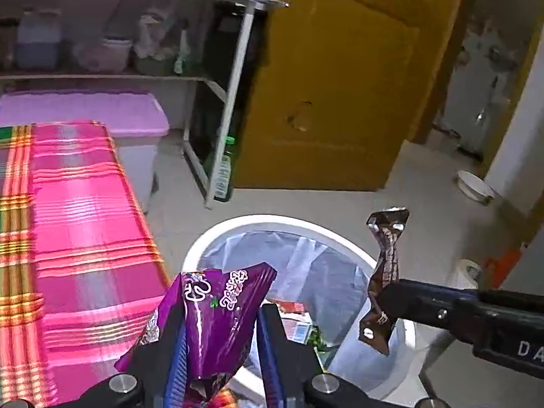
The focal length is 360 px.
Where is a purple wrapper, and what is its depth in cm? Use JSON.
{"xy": [222, 303], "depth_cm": 11.4}
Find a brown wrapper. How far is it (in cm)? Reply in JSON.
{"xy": [384, 224], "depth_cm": 18.5}
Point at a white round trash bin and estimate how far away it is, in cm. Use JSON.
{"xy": [322, 271], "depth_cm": 43.9}
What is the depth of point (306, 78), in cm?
120.3
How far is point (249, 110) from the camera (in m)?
1.216
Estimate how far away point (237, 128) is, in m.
1.285
